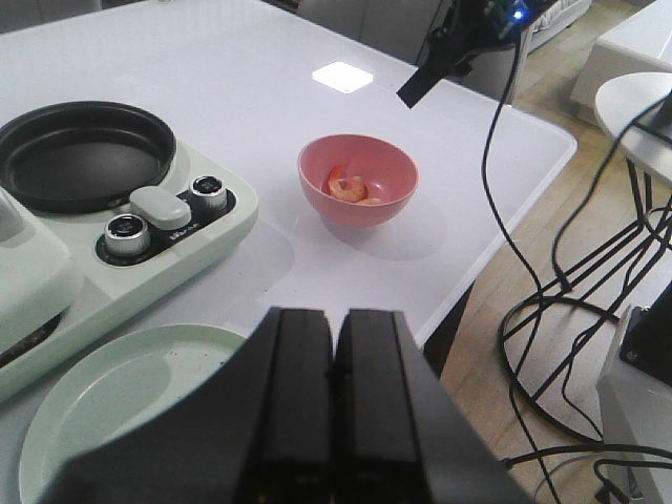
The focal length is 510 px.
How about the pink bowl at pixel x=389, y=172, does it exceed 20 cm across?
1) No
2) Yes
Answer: 1) No
